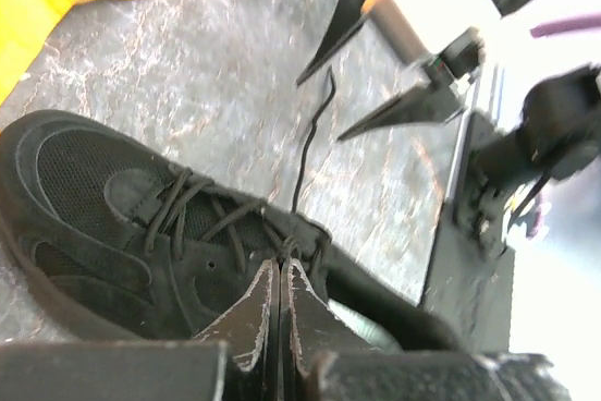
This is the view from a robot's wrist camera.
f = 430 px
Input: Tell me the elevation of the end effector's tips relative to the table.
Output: Approximately 14.6 cm
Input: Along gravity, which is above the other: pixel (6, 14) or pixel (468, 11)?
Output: Pixel (468, 11)
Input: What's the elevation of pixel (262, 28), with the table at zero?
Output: Approximately 0.0 cm
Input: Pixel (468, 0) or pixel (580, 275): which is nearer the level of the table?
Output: Pixel (580, 275)
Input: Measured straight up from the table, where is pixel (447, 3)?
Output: Approximately 19.0 cm
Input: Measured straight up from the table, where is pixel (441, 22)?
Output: Approximately 18.6 cm
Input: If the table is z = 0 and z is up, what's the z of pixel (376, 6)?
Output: Approximately 17.2 cm
